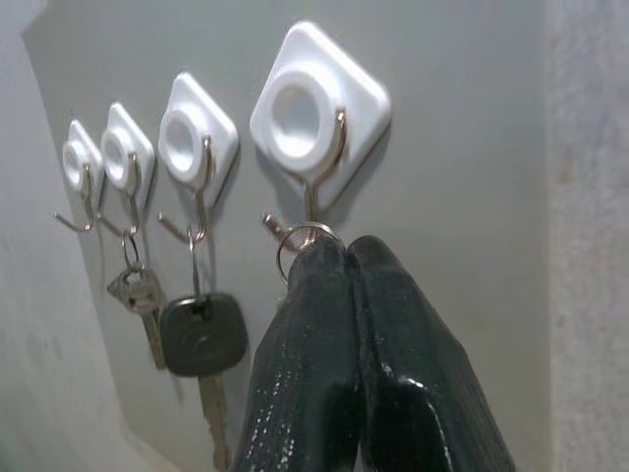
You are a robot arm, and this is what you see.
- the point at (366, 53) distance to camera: 0.10 metres
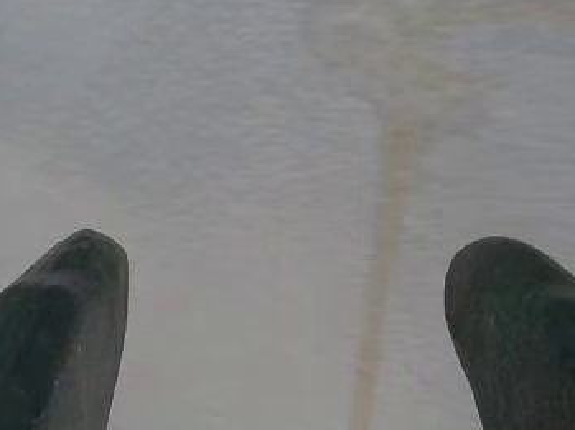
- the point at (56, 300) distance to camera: 0.07 metres
